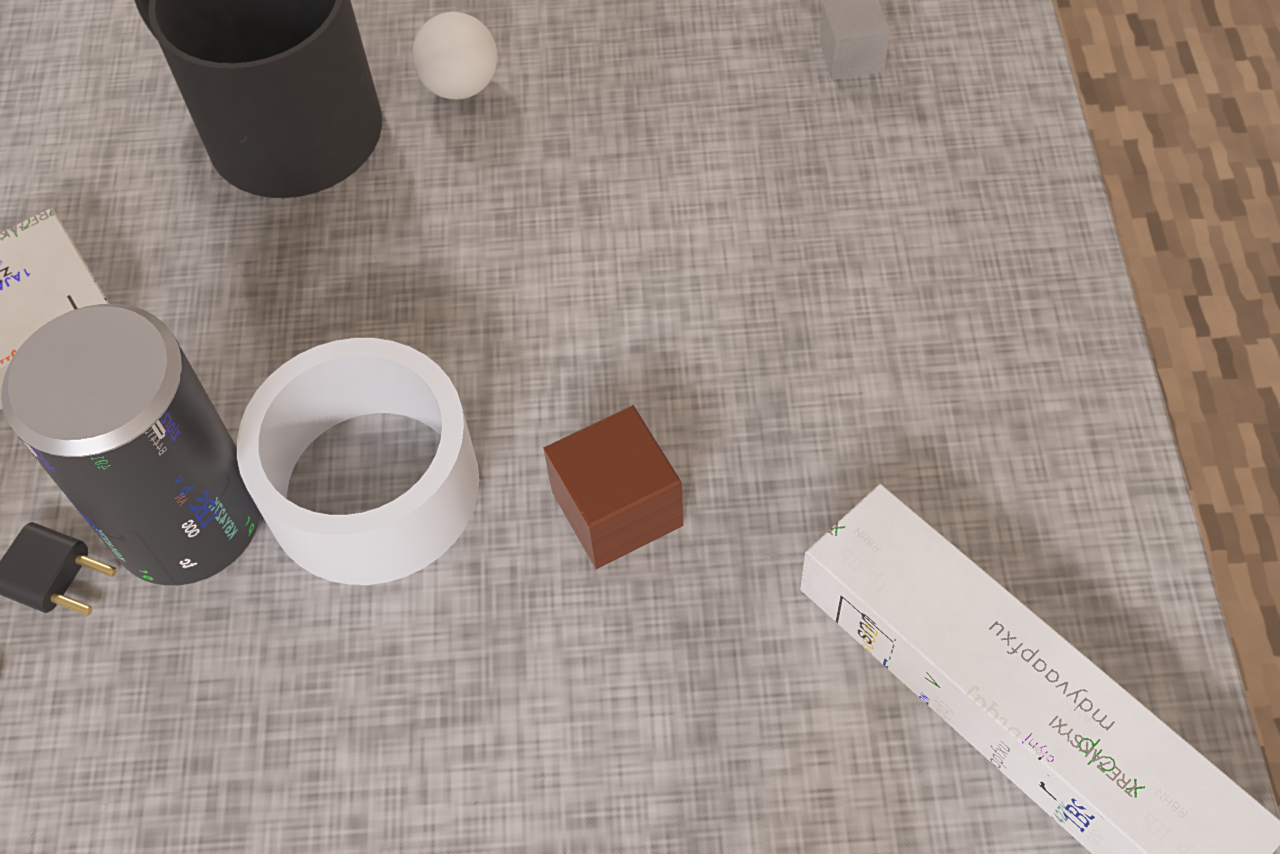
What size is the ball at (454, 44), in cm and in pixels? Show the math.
True size ≈ 4.2 cm
Endpoints: (454, 12), (454, 98)
Size in the image = 98 - 12 = 86 px
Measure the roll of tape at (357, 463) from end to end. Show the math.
True size ≈ 10.5 cm
Endpoints: (323, 344), (391, 580)
Size in the image = √((391 - 323)² + (580 - 344)²) = 246 px
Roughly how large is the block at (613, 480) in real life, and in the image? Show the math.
True size ≈ 5.6 cm
Endpoints: (587, 427), (645, 544)
Size in the image = √((645 - 587)² + (544 - 427)²) = 131 px
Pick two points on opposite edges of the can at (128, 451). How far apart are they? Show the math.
True size ≈ 6.5 cm
Endpoints: (70, 499), (204, 390)
Size in the image = √((204 - 70)² + (499 - 390)²) = 173 px
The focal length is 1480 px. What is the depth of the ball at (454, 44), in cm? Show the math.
Depth = focal length × true size / size in the image = 1480 × 4.2 / 86 = 72.3 cm
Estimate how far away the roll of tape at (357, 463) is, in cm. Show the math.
Depth = focal length × true size / size in the image = 1480 × 10.5 / 246 = 63.2 cm
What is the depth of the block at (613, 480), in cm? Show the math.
Depth = focal length × true size / size in the image = 1480 × 5.6 / 131 = 63.3 cm
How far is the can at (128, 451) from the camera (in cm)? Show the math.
Depth = focal length × true size / size in the image = 1480 × 6.5 / 173 = 55.6 cm
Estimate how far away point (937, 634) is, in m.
0.565
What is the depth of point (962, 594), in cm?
57.3
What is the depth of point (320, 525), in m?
0.589
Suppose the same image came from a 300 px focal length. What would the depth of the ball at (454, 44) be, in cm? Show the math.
Depth = focal length × true size / size in the image = 300 × 4.2 / 86 = 14.7 cm
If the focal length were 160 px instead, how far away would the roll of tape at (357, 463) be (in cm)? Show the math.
Depth = focal length × true size / size in the image = 160 × 10.5 / 246 = 6.8 cm
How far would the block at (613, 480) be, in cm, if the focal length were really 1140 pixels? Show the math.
Depth = focal length × true size / size in the image = 1140 × 5.6 / 131 = 48.7 cm
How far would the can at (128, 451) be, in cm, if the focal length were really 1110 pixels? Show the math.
Depth = focal length × true size / size in the image = 1110 × 6.5 / 173 = 41.7 cm
